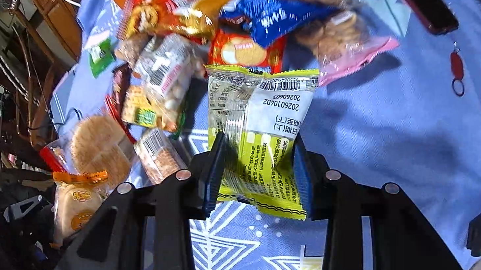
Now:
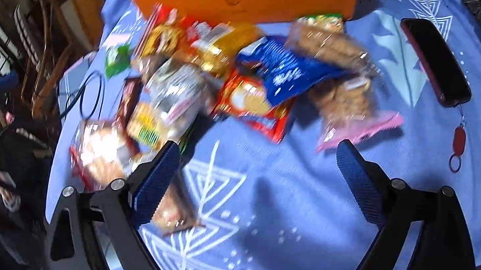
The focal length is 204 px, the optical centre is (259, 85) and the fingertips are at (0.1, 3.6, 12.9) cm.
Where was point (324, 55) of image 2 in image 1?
out of view
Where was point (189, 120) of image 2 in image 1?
[183, 86]
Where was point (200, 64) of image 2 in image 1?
[184, 31]
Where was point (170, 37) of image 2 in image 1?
[149, 14]
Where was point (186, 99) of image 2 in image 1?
[177, 65]
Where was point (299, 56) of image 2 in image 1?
out of view
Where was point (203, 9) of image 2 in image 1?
out of view
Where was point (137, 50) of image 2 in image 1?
[119, 35]
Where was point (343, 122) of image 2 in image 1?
[339, 51]
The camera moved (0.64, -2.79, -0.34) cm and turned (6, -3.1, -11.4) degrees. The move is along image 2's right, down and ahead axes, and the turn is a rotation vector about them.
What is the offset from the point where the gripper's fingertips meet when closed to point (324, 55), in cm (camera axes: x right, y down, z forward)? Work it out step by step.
Same point in image 1: out of view, so can't triangulate
Depth: about 17.9 cm
Right of the camera: about 6.1 cm
Down from the camera: about -2.8 cm
Offset = (right, down, depth) - fingertips = (6.1, -2.8, 17.9) - (0.1, 3.6, 12.9) = (6.0, -6.4, 5.0) cm
Between the fingers? no
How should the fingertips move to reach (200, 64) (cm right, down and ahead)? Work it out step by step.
Same point in image 1: (184, 31)
Lens distortion: too large to triangulate
Depth: about 21.0 cm
Right of the camera: about -6.3 cm
Down from the camera: about -2.3 cm
Offset = (right, down, depth) - fingertips = (-6.3, -2.3, 21.0) - (0.1, 3.6, 12.9) = (-6.4, -5.9, 8.1) cm
Between the fingers? no
